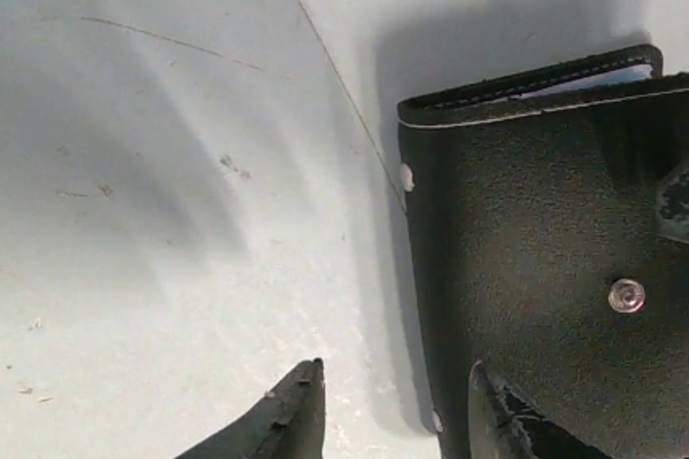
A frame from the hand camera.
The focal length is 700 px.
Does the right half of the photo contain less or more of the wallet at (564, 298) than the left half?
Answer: More
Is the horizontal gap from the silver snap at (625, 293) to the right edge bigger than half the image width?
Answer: No
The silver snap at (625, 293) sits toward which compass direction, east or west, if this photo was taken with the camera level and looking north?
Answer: East
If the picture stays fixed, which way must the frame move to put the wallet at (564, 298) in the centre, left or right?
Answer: Right
